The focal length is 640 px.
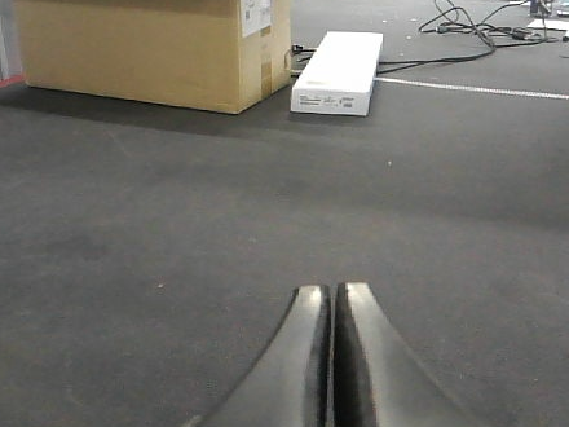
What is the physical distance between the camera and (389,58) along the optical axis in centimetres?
157.8

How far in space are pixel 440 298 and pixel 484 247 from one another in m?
0.12

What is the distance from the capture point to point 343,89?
3.693ft

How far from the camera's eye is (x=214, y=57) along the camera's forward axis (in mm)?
1103

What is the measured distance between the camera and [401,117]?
1139 mm

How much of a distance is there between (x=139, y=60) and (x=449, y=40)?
39.93 inches

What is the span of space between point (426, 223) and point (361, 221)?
7.7 cm

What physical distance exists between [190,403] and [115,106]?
2.611 ft

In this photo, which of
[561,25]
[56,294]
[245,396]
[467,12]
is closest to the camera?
[245,396]

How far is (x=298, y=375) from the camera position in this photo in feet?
0.29

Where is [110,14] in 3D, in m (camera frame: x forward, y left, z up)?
(1.140, 0.307, 0.352)

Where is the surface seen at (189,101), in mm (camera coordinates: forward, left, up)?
(1159, 171, 202)

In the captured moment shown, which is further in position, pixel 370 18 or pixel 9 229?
pixel 370 18

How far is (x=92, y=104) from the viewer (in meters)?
1.19

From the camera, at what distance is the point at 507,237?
2.365 ft

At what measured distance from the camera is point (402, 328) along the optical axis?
1.868 ft

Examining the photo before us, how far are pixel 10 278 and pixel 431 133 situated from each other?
0.68 m

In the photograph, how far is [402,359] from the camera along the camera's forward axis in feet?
0.31

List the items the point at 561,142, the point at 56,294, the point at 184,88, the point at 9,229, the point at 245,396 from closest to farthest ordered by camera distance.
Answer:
1. the point at 245,396
2. the point at 56,294
3. the point at 9,229
4. the point at 561,142
5. the point at 184,88

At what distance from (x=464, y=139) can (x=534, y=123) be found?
0.17m

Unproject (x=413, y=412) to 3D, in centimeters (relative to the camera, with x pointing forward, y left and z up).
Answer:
(7.9, -1.6, -2.4)

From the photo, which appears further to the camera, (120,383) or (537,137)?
(537,137)
